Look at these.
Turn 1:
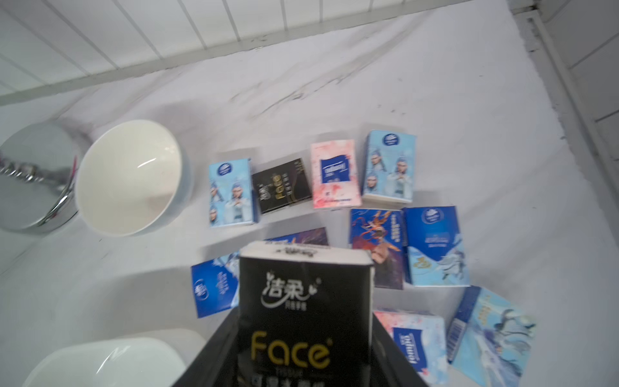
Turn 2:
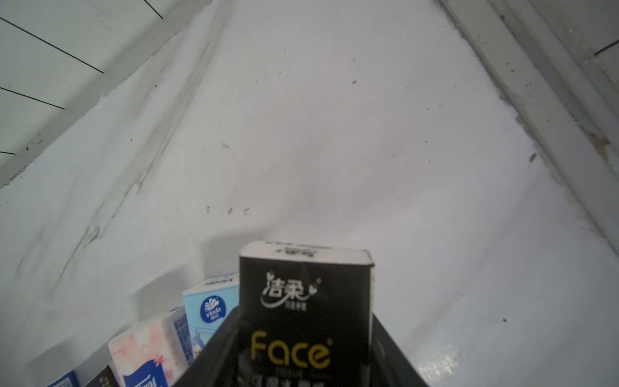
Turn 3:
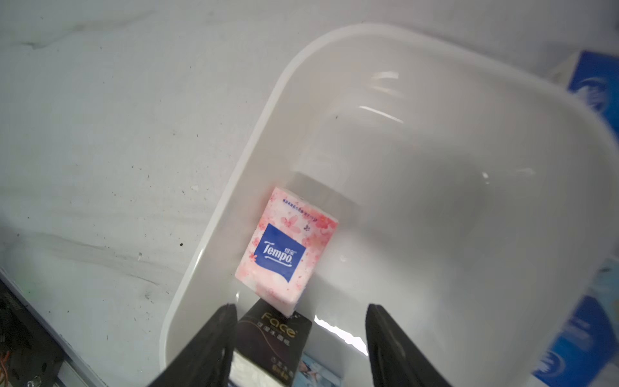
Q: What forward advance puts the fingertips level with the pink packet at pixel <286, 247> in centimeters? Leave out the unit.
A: 6.1
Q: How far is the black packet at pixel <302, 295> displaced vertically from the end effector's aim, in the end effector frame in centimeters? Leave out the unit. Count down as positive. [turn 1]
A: -2.9
